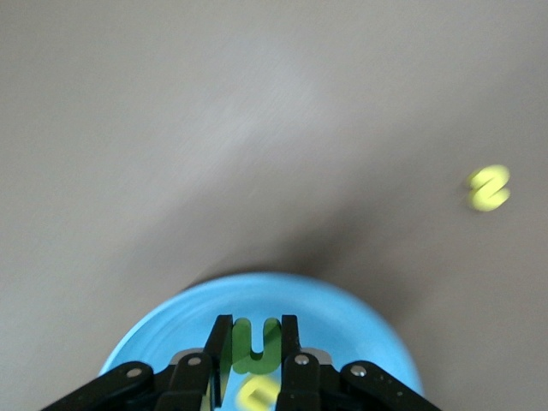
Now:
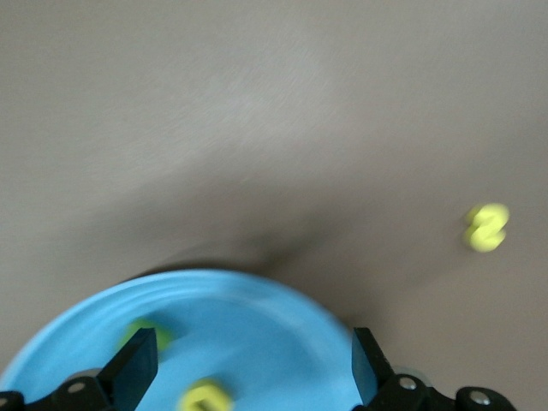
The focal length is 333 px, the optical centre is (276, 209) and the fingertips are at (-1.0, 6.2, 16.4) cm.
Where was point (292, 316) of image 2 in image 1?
[328, 307]
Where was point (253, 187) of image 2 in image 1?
[264, 196]
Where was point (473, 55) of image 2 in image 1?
[439, 31]
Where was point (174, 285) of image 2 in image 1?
[220, 293]
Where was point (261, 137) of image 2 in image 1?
[260, 151]
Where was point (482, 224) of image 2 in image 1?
[484, 186]
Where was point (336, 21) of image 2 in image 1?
[305, 34]
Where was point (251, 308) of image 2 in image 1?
[291, 305]
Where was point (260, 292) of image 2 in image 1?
[296, 289]
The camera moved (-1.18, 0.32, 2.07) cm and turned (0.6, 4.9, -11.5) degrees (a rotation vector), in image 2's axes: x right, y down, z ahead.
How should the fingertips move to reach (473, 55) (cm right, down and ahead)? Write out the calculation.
Match in image 1: (439, 31)
Lens distortion: small
Corrected for the turn = (439, 31) rotated by (-0.6, -4.9, 11.5) degrees = (434, 74)
Parallax in x = 434 - 473 = -39 px
Pixels from centre = 434 - 276 = 158 px
Depth = (focal length * move right - pixels from centre * move ahead) / parallax = (333 * (-1.18) - 158 * 2.07) / (-39) = (-392.94 - 327.06) / (-39) = -720 / (-39) = 18.5 cm
Right of the camera: about 11.1 cm
Down from the camera: about -8.7 cm
Offset = (right, down, depth) - fingertips = (11.1, -8.7, 18.5) - (-1.0, 6.2, 16.4) = (12.1, -14.9, 2.1) cm
Between the fingers? no
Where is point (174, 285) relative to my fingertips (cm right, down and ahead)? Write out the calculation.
Match in image 1: (220, 293)
Lens distortion: small
Corrected for the turn = (220, 293) rotated by (-0.6, -4.9, 11.5) degrees = (174, 282)
Parallax in y = 282 - 285 = -3 px, too small to triangulate
Depth: about 17.1 cm
Right of the camera = (x - centre x) * depth / focal length = (174 - 276) * 17.1 / 333 = -5.2 cm
Down from the camera = (y - centre y) * depth / focal length = (285 - 209) * 17.1 / 333 = 3.9 cm
Offset = (right, down, depth) - fingertips = (-5.2, 3.9, 17.1) - (-1.0, 6.2, 16.4) = (-4.2, -2.3, 0.7) cm
Between the fingers? no
